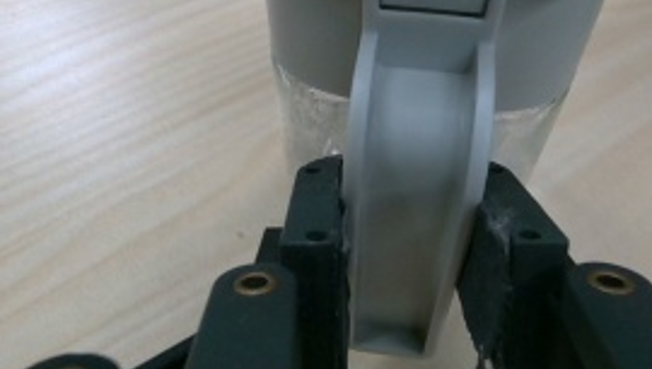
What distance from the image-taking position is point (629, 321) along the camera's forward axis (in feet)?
0.20

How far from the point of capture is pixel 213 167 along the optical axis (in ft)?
0.63

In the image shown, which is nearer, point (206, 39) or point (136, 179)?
point (136, 179)

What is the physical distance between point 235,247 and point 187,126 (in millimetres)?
60

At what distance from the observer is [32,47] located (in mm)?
237

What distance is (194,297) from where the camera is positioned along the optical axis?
6.31 inches

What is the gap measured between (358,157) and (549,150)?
136 mm

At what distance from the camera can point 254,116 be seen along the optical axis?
0.21 metres

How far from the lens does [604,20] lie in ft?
0.80

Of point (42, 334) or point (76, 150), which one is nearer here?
point (42, 334)

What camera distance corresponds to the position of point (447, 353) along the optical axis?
148 millimetres

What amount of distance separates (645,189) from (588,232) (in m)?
0.03

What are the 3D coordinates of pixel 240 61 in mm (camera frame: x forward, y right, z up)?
(228, -37, 54)

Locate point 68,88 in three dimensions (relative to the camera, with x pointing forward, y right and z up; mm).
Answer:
(220, -105, 40)

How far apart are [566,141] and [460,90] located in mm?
131

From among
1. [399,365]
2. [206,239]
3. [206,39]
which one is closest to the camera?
[399,365]

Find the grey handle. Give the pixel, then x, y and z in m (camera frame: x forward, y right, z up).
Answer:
[411, 223], at (0.089, 0.015, -0.007)

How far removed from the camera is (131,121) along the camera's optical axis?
207 mm
